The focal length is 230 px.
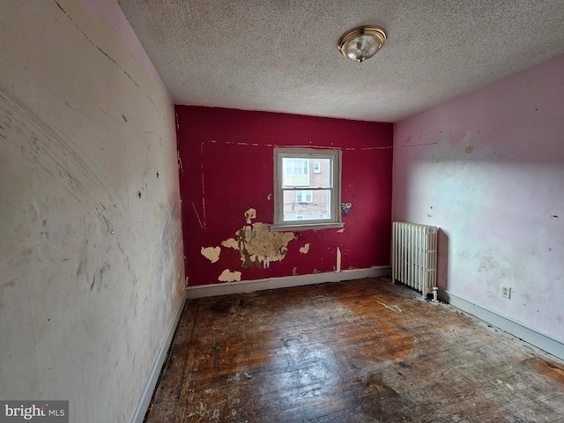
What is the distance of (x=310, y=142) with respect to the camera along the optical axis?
3.11 m

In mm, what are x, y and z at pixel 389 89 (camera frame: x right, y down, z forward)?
(1069, -1219, 2283)

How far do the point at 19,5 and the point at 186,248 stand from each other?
2.46 m

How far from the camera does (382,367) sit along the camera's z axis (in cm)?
172

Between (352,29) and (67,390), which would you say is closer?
(67,390)

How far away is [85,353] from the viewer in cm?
87

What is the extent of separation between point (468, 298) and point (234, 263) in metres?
2.68

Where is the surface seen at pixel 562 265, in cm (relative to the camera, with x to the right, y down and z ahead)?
(215, 42, 175)

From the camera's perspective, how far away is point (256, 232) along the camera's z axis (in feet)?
9.96

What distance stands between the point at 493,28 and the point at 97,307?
8.67 feet

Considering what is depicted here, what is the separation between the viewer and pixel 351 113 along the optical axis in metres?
3.00

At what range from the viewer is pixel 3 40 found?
58 cm

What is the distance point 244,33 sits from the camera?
1464 mm

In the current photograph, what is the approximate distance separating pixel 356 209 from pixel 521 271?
70.2 inches

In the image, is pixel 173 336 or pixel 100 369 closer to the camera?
pixel 100 369

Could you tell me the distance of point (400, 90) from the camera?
2305 millimetres

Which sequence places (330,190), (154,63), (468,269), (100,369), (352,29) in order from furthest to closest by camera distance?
(330,190) > (468,269) > (154,63) > (352,29) > (100,369)

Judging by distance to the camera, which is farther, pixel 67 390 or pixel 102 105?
pixel 102 105

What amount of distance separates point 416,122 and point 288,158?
175 centimetres

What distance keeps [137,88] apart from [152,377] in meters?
1.91

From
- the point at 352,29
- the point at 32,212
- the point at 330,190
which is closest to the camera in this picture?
the point at 32,212

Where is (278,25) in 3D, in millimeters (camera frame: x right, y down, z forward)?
(-19, -1139, 1396)

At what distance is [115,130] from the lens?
1.16m
